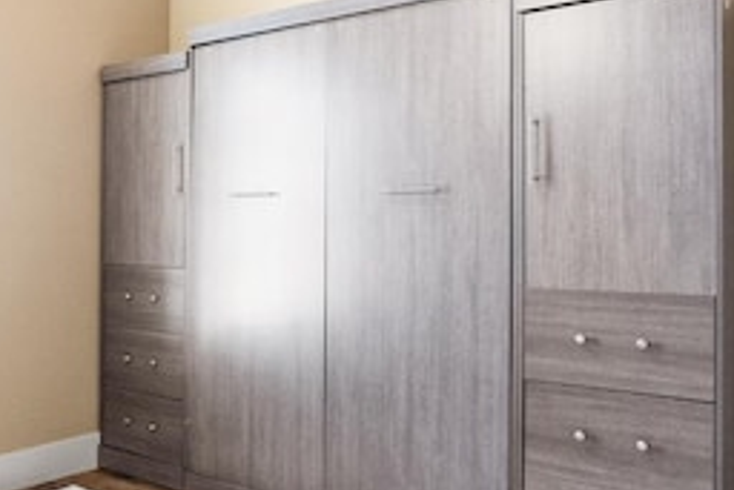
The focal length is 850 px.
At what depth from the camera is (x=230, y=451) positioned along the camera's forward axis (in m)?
3.47

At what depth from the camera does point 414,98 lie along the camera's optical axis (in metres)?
2.98

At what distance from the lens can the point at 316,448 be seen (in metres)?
3.22

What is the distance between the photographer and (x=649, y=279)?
2.58m

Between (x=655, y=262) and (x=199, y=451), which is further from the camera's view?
(x=199, y=451)

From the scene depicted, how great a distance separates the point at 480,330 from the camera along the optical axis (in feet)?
9.40

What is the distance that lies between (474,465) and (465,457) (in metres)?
0.04

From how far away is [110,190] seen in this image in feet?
12.9

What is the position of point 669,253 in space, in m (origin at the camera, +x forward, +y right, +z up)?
(2.56, 0.83, -0.02)

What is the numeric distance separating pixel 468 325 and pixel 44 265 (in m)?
1.99

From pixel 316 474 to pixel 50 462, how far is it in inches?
53.8

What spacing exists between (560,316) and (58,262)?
228cm

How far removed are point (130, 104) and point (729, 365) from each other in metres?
2.66

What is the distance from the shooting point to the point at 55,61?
147 inches

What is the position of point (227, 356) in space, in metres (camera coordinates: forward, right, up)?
(3.47, -0.59, -0.46)

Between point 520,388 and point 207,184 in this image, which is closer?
point 520,388

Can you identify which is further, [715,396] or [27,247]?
[27,247]

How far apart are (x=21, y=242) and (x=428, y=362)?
190 centimetres

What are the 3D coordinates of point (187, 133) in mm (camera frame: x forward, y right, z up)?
(3627, -792, 490)

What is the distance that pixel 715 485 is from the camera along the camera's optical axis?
249 centimetres

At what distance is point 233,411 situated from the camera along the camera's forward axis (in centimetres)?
346
